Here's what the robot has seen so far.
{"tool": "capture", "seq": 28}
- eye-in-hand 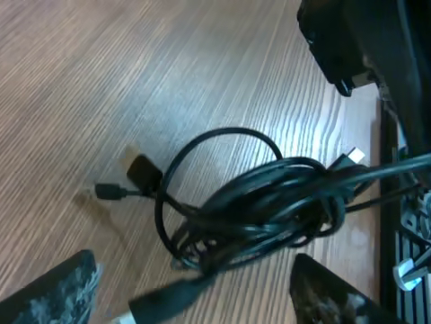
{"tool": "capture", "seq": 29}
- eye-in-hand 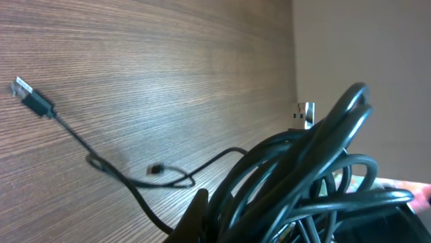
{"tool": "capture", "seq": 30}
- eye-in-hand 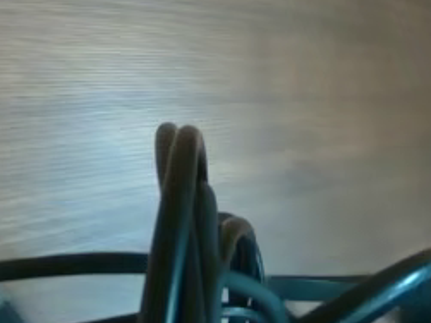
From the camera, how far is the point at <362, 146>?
50.1 cm.
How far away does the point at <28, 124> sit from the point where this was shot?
26.5 cm.
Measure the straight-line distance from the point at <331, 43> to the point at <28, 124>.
28.1 cm.
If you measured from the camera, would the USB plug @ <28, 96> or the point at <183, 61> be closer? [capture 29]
The USB plug @ <28, 96>.
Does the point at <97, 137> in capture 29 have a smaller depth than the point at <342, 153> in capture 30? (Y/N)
Y.
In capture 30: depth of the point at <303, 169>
43.5 cm.
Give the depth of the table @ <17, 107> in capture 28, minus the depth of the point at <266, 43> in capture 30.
-18.6 cm.
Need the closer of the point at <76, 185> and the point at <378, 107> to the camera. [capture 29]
The point at <76, 185>.
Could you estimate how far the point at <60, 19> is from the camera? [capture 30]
27.8 cm.
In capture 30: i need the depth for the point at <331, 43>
46.3 cm.
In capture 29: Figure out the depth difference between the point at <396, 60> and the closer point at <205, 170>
28.8 cm.
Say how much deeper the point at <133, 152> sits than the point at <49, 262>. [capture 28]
5.7 cm.
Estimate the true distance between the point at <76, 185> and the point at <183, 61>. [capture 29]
23.0 cm.
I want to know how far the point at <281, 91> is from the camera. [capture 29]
72.9 cm.
